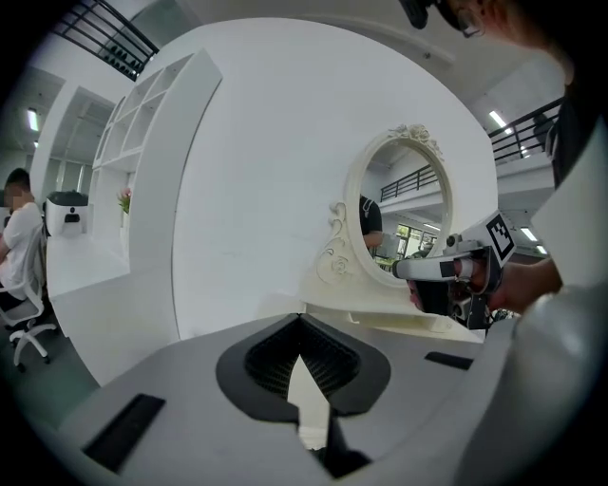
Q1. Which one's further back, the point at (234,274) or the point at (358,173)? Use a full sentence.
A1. Between the point at (234,274) and the point at (358,173), the one lying at greater depth is the point at (234,274).

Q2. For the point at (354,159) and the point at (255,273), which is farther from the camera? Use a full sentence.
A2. Comparing the point at (354,159) with the point at (255,273), the object at greater depth is the point at (255,273).

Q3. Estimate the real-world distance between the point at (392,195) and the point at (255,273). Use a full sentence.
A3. Measured in 3D, the distance from the point at (392,195) to the point at (255,273) is 681 mm.

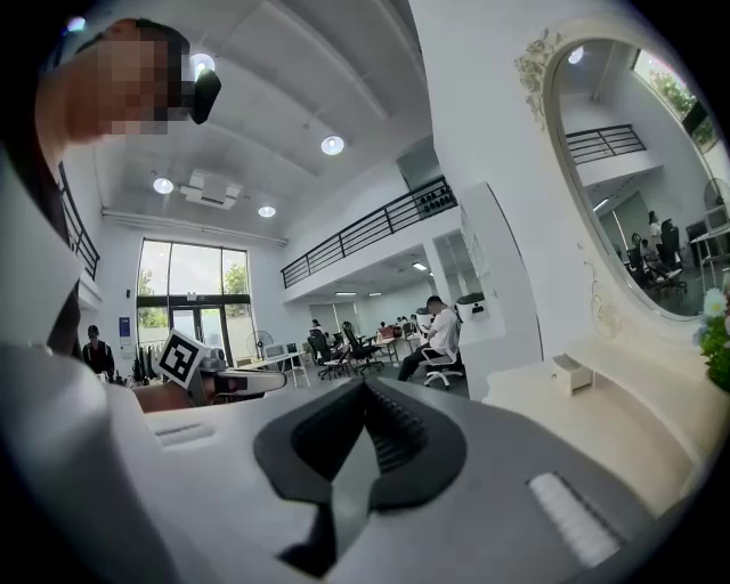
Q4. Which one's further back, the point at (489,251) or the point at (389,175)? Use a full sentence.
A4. Between the point at (489,251) and the point at (389,175), the one lying at greater depth is the point at (389,175).

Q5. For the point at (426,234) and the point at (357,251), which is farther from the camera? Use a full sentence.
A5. Comparing the point at (426,234) with the point at (357,251), the object at greater depth is the point at (357,251).

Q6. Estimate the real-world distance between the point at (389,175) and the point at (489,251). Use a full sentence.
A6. Measured in 3D, the distance from the point at (389,175) to the point at (489,251) is 4108 mm.

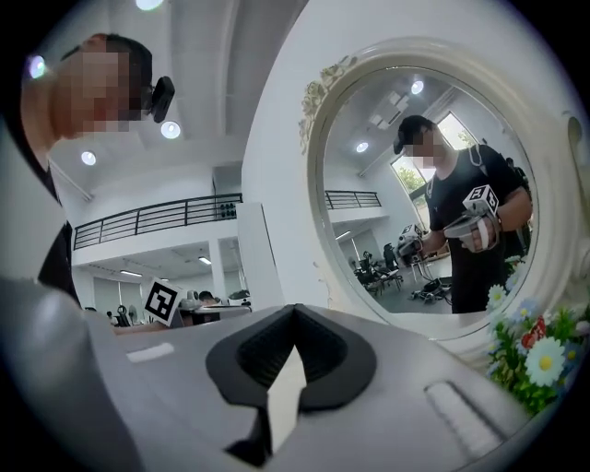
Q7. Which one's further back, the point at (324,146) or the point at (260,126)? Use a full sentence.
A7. Between the point at (324,146) and the point at (260,126), the one lying at greater depth is the point at (260,126).

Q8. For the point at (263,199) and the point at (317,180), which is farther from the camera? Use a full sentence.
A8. Comparing the point at (263,199) with the point at (317,180), the object at greater depth is the point at (263,199).

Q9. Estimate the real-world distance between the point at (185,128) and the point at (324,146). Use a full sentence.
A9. Measured in 3D, the distance from the point at (185,128) to the point at (324,146) is 5179 mm.

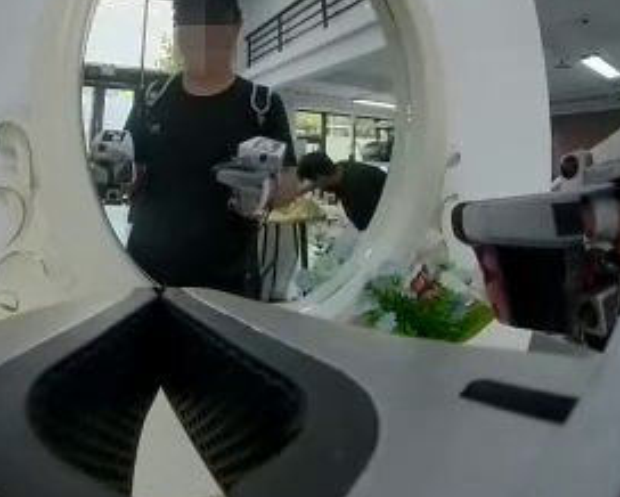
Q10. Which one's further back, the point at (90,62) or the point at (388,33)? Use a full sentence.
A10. Between the point at (90,62) and the point at (388,33), the one lying at greater depth is the point at (388,33).

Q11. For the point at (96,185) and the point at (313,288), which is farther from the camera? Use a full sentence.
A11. Comparing the point at (96,185) with the point at (313,288), the object at greater depth is the point at (313,288).

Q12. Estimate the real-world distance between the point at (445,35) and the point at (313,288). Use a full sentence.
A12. Measured in 3D, the distance from the point at (445,35) to the point at (313,288) is 440 mm.

